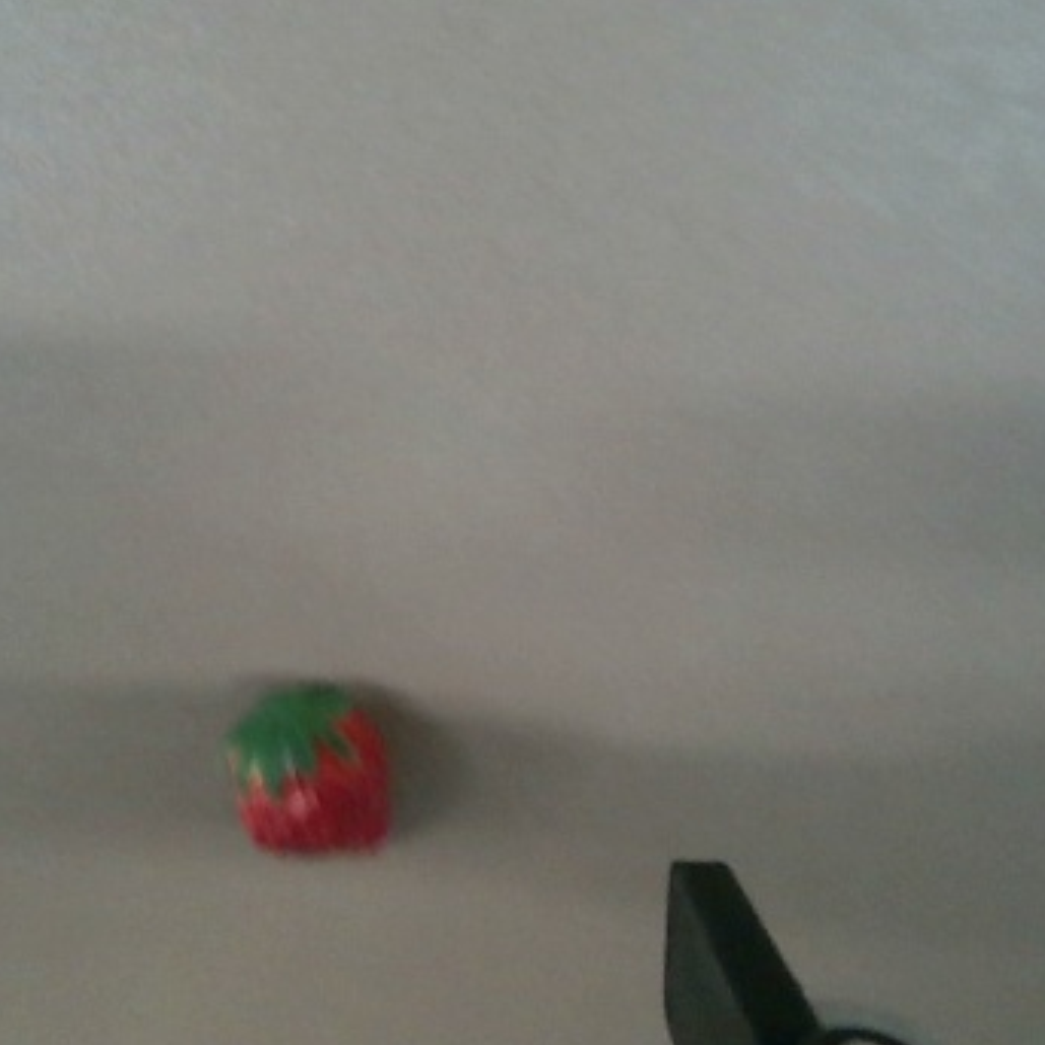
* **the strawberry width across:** 28 mm
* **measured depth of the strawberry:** 216 mm
